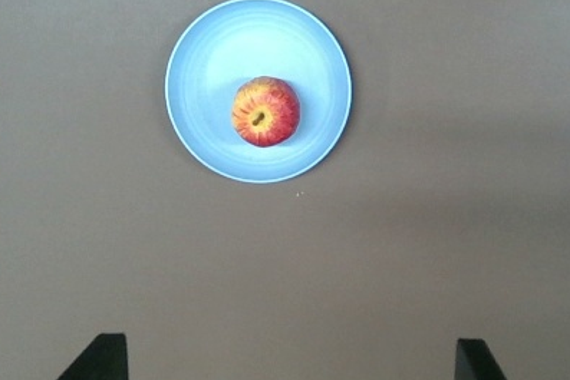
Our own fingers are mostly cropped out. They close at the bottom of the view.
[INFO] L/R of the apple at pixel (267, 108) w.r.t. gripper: left
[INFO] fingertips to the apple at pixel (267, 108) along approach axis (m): 0.405
